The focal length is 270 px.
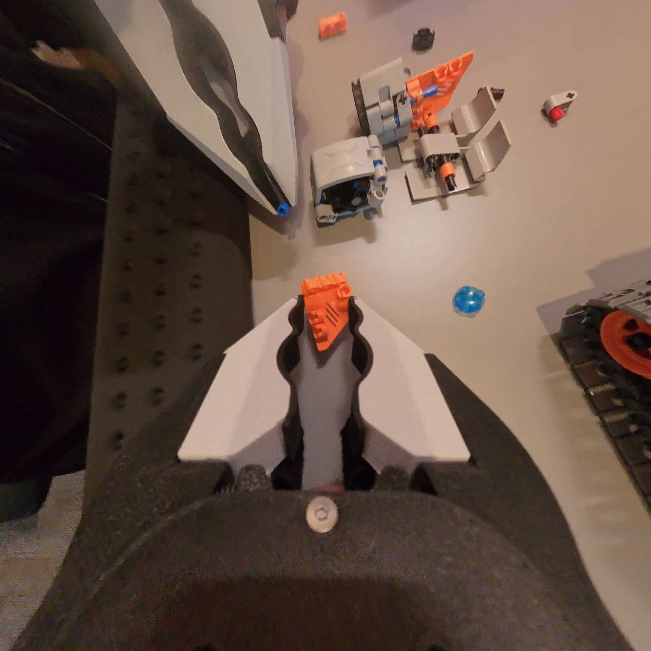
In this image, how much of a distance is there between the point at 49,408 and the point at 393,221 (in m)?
0.264

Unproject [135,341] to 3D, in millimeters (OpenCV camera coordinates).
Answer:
(-112, 9, 161)

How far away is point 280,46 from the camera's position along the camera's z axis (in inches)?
4.35

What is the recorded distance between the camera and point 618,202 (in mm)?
157

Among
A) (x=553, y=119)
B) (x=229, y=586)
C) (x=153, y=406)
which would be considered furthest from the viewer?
(x=553, y=119)

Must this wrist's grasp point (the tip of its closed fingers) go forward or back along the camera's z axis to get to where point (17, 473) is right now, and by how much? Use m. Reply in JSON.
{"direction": "forward", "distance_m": 0.047}

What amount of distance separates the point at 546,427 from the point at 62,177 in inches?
12.76

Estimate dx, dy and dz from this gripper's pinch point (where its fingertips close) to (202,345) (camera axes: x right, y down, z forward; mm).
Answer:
(-70, 26, 1)

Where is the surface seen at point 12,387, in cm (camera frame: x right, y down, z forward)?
(-18.8, 3.7, 16.4)

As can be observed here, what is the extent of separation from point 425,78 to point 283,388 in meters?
0.206

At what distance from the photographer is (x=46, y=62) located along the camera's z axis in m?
0.172

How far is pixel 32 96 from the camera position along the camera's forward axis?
156 millimetres

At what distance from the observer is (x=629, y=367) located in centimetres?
12.2

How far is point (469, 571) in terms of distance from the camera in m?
0.043

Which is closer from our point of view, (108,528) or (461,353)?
(108,528)

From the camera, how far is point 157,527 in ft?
0.156

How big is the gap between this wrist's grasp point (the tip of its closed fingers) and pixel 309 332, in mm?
26

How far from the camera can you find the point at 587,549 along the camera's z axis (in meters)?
0.122

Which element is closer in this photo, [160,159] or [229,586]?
[229,586]

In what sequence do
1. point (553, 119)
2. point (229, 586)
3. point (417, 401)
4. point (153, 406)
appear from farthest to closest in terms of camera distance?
point (553, 119) > point (153, 406) > point (417, 401) > point (229, 586)

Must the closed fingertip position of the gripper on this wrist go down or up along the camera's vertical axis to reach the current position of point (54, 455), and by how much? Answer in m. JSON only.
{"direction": "down", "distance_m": 0.116}

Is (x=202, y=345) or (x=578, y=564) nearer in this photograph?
(x=578, y=564)

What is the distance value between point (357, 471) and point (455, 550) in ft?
0.350

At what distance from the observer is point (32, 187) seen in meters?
0.165

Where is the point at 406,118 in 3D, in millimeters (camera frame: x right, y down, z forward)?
(49, -125, 165)

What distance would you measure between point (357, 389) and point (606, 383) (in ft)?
0.453

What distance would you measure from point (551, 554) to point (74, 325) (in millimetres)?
254
